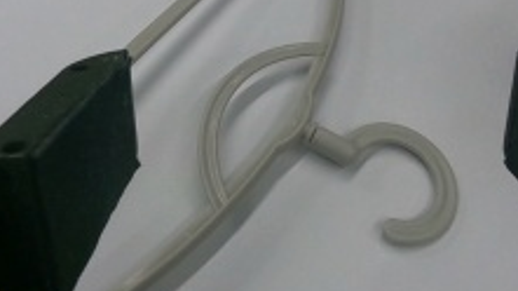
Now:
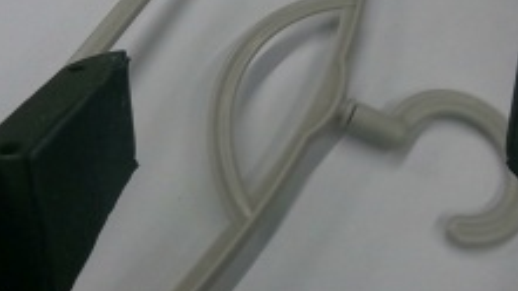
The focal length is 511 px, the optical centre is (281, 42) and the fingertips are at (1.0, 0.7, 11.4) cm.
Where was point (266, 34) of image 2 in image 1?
[251, 69]
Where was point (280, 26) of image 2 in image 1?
[263, 64]
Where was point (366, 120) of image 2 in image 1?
[325, 140]
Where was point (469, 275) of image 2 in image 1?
[399, 268]
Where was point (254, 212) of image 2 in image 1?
[228, 199]
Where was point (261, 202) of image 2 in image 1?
[235, 193]
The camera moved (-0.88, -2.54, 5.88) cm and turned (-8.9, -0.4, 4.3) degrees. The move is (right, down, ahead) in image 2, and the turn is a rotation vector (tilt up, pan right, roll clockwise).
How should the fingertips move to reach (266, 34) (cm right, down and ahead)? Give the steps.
Match in image 1: (251, 69)
Lens distortion: small
Without the rotation = (251, 69) rotated by (8.9, 0.4, -4.3) degrees = (254, -8)
Disparity in y = -8 − 34 = -42 px
Pixels from centre = -8 − 42 = -50 px
Depth = (focal length × move down − pixels from centre × move ahead) ÷ disparity = (511 × (-2.54) − (-50) × 5.88) ÷ (-42) = (-1297.94 − (-294)) ÷ (-42) = -1003.94 ÷ (-42) = 23.9 cm
Right of the camera = (x − centre x) × depth ÷ focal length = (266 − 281) × 23.9 ÷ 511 = -0.7 cm
Down from the camera = (y − centre y) × depth ÷ focal length = (34 − 42) × 23.9 ÷ 511 = -0.4 cm
From the fingertips = (right, down, depth) − fingertips = (-0.7, -0.4, 23.9) − (1.0, 0.7, 11.4) = (-1.7, -1.1, 12.5) cm
Between the fingers? no
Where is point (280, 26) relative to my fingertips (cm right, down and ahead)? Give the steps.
Match in image 1: (263, 64)
Lens distortion: small
Without the rotation = (263, 64) rotated by (8.9, 0.4, -4.3) degrees = (265, -14)
Disparity in y = -14 − 26 = -40 px
Pixels from centre = -14 − 42 = -56 px
Depth = (focal length × move down − pixels from centre × move ahead) ÷ disparity = (511 × (-2.54) − (-56) × 5.88) ÷ (-40) = (-1297.94 − (-329.28)) ÷ (-40) = -968.66 ÷ (-40) = 24.2 cm
Right of the camera = (x − centre x) × depth ÷ focal length = (280 − 281) × 24.2 ÷ 511 = 0.0 cm
Down from the camera = (y − centre y) × depth ÷ focal length = (26 − 42) × 24.2 ÷ 511 = -0.8 cm
From the fingertips = (right, down, depth) − fingertips = (0.0, -0.8, 24.2) − (1.0, 0.7, 11.4) = (-1.0, -1.5, 12.8) cm
Between the fingers? no
